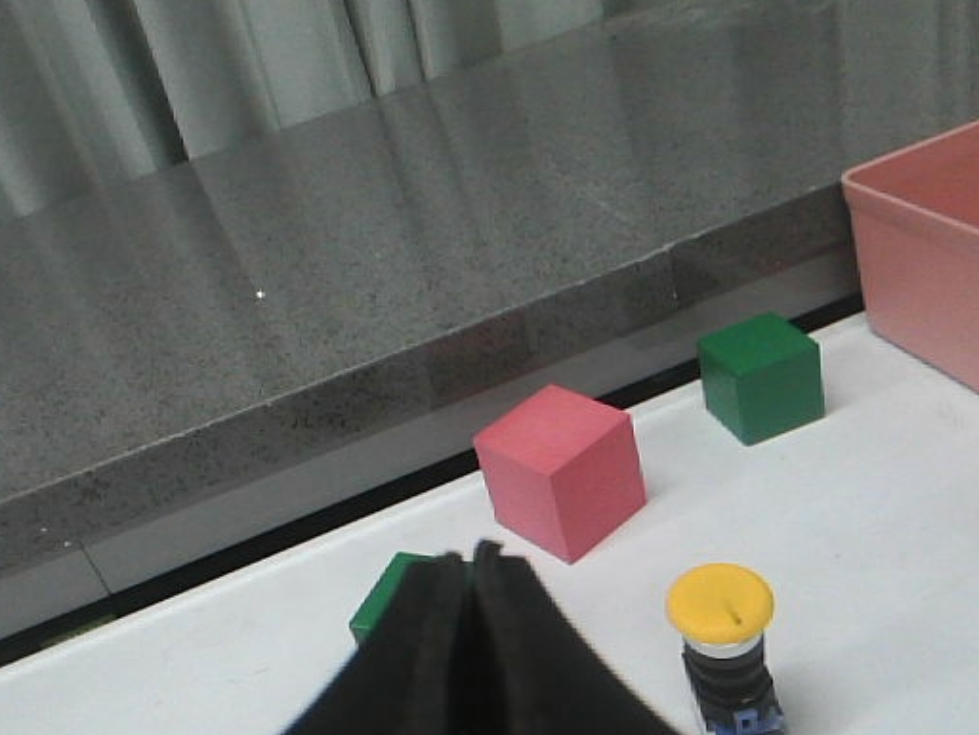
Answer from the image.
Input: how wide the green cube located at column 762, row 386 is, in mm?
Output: About 68 mm.
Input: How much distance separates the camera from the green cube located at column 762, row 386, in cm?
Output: About 50.3 cm.
